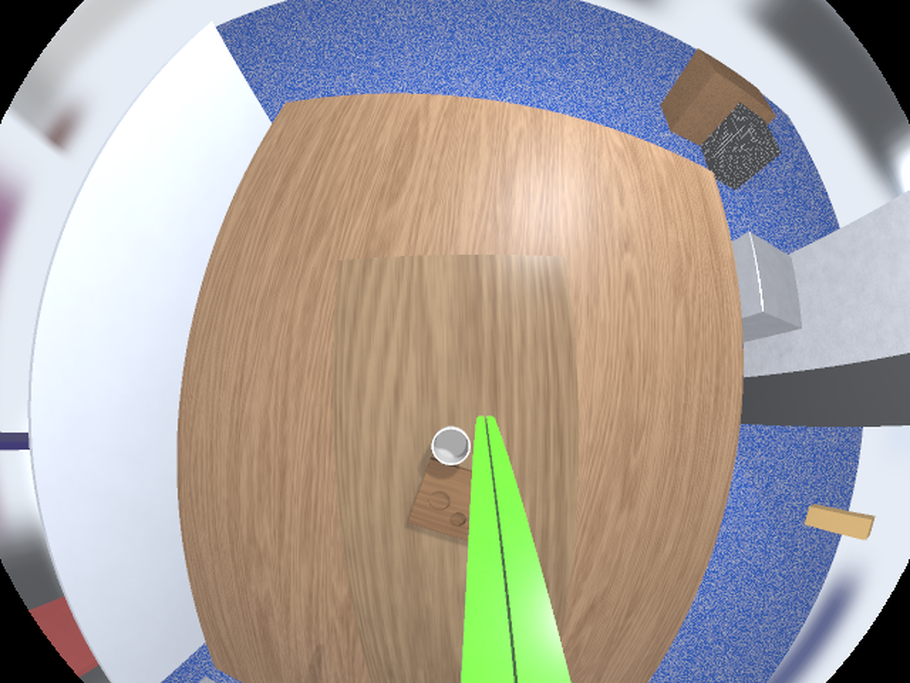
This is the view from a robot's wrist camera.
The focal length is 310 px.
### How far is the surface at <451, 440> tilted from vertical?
90°

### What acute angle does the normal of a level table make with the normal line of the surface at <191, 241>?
90°

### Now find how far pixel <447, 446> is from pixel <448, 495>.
0.06 m

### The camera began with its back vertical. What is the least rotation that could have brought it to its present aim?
81°

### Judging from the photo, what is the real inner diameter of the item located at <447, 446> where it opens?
0.04 m

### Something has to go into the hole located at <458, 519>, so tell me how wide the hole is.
0.02 m

